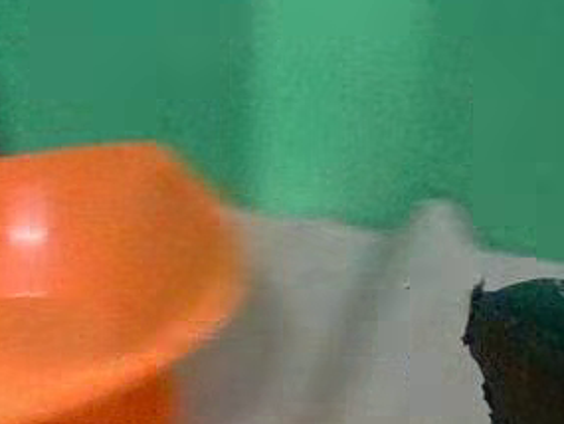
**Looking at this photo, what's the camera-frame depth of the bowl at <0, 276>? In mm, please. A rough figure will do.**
346 mm

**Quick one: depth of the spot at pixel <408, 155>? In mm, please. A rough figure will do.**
403 mm

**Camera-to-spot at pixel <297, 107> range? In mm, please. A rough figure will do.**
413 mm

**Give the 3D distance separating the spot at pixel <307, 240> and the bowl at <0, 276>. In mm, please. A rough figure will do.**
159 mm

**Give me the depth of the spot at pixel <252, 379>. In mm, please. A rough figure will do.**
316 mm

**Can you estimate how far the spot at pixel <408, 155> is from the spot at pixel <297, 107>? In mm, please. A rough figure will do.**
59 mm

